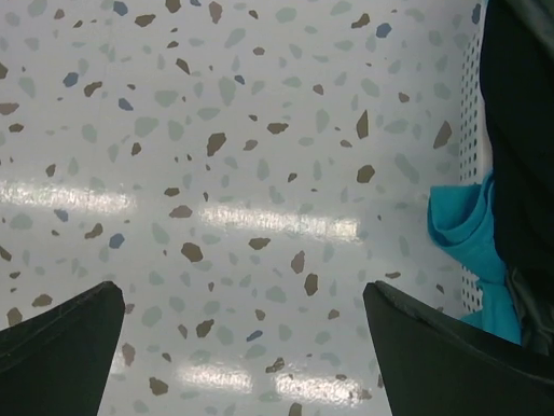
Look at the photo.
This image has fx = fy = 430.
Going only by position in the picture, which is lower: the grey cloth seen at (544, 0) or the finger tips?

The finger tips are lower in the picture.

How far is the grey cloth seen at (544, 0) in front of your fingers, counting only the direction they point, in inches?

That'd be 7.9 inches.

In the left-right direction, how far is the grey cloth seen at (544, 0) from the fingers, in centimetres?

My estimate is 18.8 centimetres to the right.

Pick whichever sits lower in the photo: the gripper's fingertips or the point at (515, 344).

The point at (515, 344) is lower in the photo.

